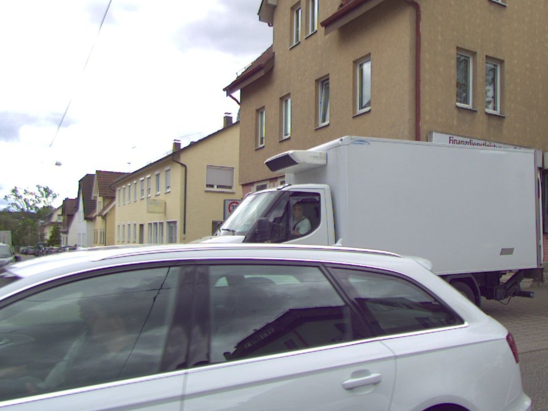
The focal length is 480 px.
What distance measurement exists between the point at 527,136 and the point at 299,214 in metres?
9.66

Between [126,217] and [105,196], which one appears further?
[105,196]

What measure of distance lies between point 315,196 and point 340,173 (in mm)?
508

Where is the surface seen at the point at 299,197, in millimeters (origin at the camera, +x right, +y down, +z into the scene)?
(411, -113, 7675)

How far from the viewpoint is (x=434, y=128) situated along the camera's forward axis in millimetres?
11971

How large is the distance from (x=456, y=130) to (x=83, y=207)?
57.0m

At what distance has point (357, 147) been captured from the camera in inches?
293

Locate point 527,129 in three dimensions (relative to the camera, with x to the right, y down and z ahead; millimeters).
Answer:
(7374, -2112, 13894)

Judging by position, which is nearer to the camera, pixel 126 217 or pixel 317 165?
pixel 317 165

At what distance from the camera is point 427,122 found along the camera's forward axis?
474 inches

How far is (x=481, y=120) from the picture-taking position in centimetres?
1301

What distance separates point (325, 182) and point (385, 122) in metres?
5.37

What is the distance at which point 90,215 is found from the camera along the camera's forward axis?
56.5 meters

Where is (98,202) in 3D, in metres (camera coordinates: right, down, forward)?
(-18.78, -0.27, 52.85)

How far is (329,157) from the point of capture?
757 cm

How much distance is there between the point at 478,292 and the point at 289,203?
4629 millimetres

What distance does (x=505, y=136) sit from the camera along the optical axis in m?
13.4

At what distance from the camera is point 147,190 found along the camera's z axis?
34414 millimetres

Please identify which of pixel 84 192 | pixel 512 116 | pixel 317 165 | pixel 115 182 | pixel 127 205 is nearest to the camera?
pixel 317 165

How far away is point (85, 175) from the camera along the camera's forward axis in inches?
2582

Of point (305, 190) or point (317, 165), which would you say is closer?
point (305, 190)

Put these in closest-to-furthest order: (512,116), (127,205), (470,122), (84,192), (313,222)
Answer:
(313,222)
(470,122)
(512,116)
(127,205)
(84,192)

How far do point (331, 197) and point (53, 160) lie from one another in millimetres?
27343
